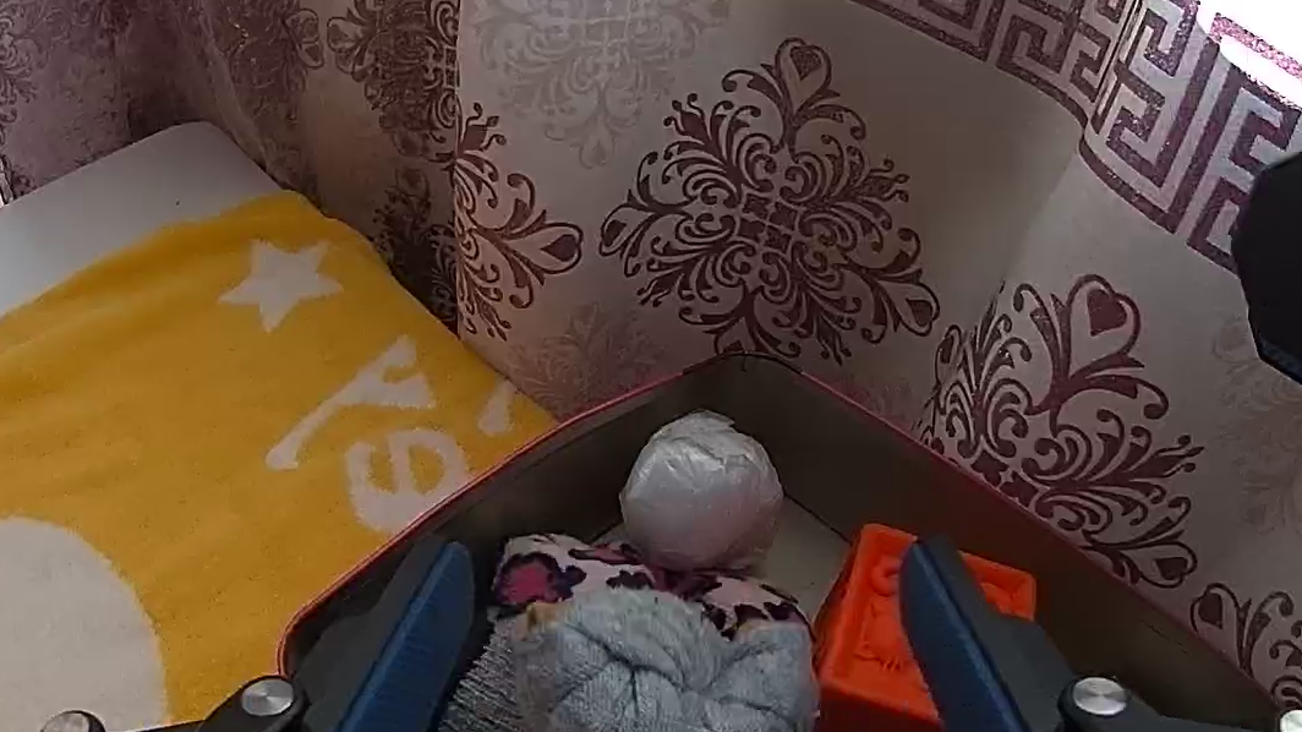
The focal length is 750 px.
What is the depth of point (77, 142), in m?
0.386
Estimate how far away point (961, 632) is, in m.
0.087
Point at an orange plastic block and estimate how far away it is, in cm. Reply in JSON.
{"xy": [880, 726], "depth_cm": 16.0}
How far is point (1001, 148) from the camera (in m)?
0.216
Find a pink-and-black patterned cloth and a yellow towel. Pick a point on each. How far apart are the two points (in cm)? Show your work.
Pink-and-black patterned cloth: pixel (540, 566), depth ≈ 18.8 cm
Yellow towel: pixel (98, 504), depth ≈ 21.3 cm
Gap across the image ≈ 18.1 cm
Depth gap = 21.3 - 18.8 = 2.5 cm
Distance = √(gap across the image² + depth gap²) = √(18.1² + 2.5²) = 18.3 cm
